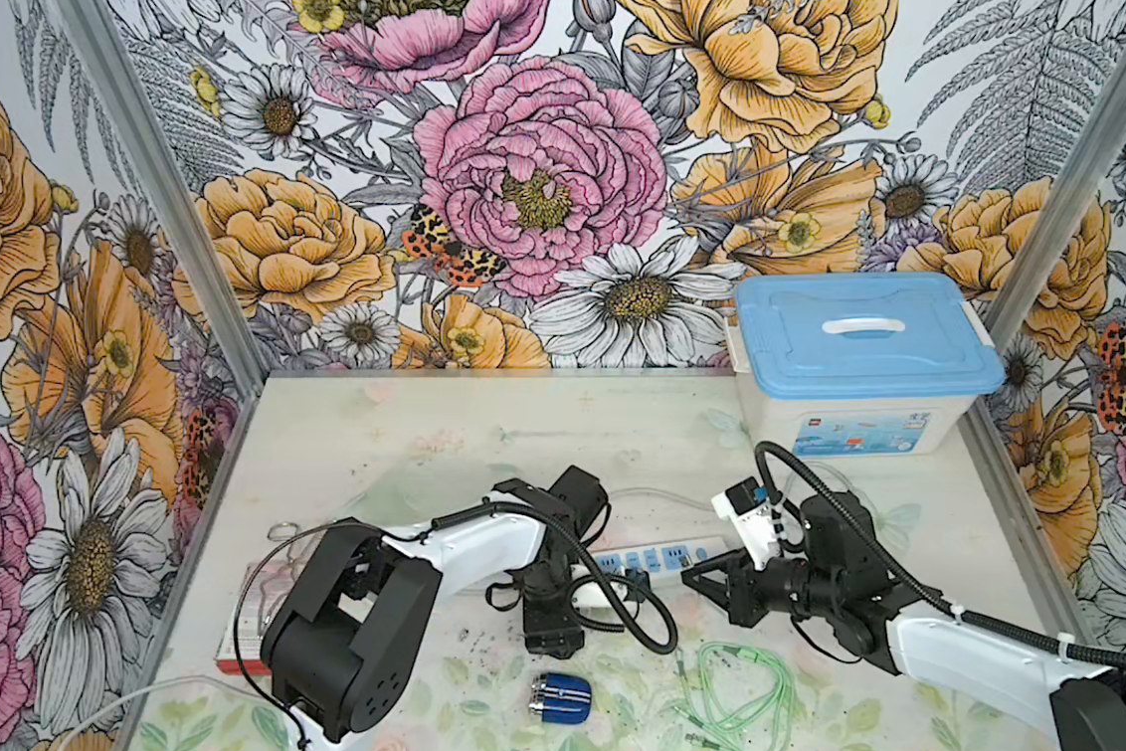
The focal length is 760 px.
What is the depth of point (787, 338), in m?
1.042
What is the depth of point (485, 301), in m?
1.180
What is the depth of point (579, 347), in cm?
125.2
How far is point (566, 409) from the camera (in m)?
1.188
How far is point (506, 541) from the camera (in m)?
0.676
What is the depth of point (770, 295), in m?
1.103
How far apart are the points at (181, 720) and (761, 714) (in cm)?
67.6
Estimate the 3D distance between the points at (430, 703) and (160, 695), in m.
0.321
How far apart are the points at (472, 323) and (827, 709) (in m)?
0.758
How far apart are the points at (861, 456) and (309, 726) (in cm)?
84.1
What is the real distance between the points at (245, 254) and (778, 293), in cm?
78.1
